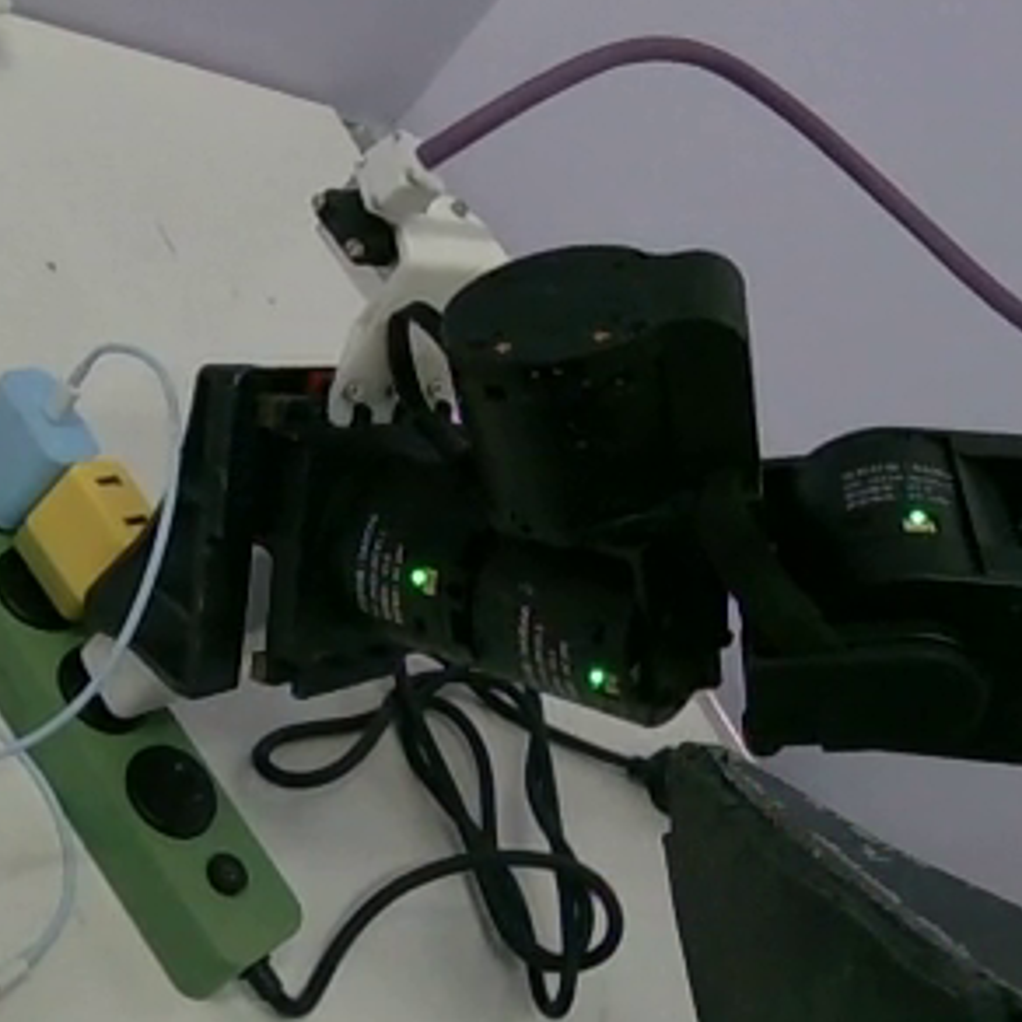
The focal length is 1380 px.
The yellow plug located at (92, 516) gets reached by a sideways scan starting at the image centre if the scan goes which way, left or right?
left

After mirroring the image left-to-right, would the green power strip sit to the right or left of the blue plug located at (12, 453)?
left

Imagine showing someone this image flipped left-to-right; which object would they see farther right, the blue plug located at (12, 453) or the green power strip?
the blue plug

